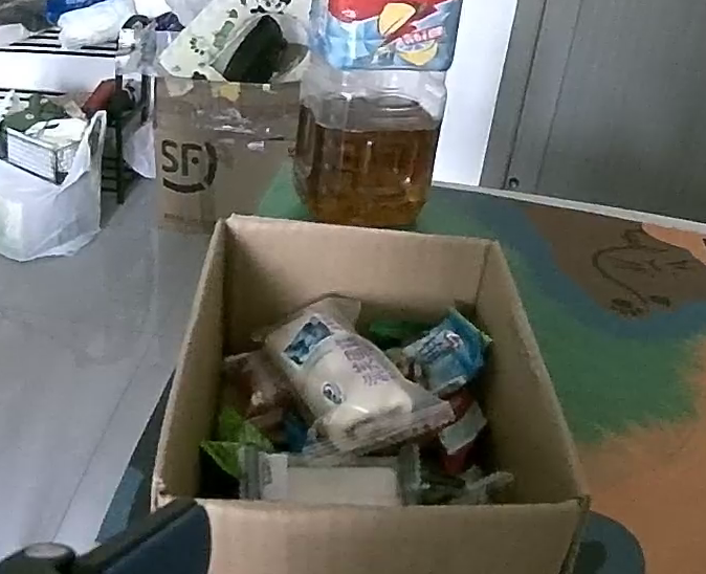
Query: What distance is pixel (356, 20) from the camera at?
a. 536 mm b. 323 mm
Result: a
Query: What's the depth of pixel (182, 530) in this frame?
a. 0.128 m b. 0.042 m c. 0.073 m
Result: a
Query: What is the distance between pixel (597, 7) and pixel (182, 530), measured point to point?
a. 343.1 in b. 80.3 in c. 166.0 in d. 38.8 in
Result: b
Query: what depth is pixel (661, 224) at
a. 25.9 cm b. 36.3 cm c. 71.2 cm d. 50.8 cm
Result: c
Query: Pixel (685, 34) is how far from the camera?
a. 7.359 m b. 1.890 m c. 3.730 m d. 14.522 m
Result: b
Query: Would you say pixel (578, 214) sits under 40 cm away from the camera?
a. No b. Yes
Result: a
